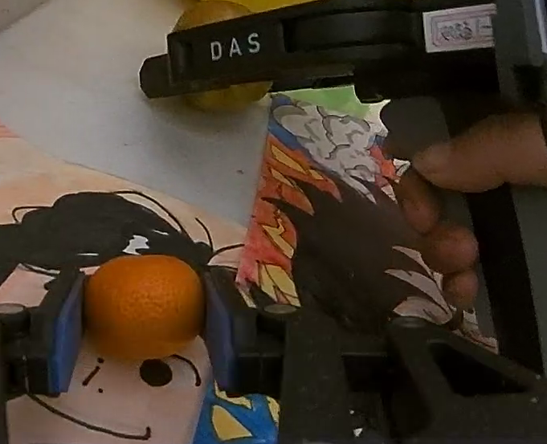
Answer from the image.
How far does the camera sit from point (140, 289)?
Maybe 136 millimetres.
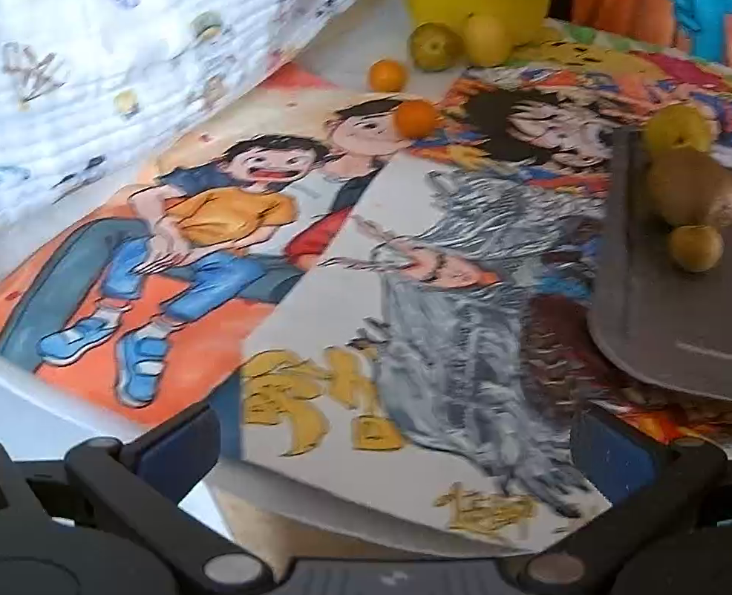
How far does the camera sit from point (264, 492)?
Maybe 168 millimetres.
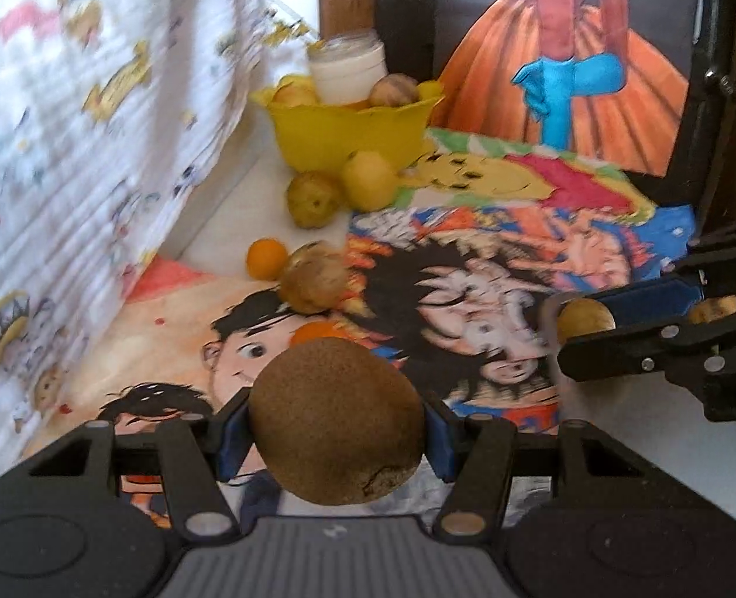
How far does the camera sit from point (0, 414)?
Maybe 123 millimetres.
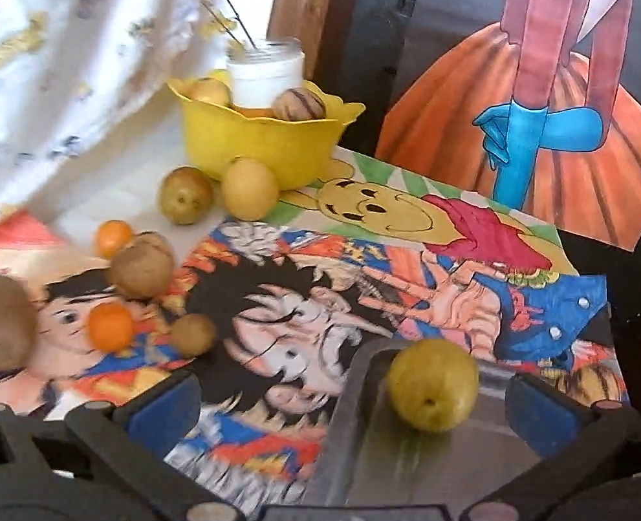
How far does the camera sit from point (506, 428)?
Maybe 277 millimetres.
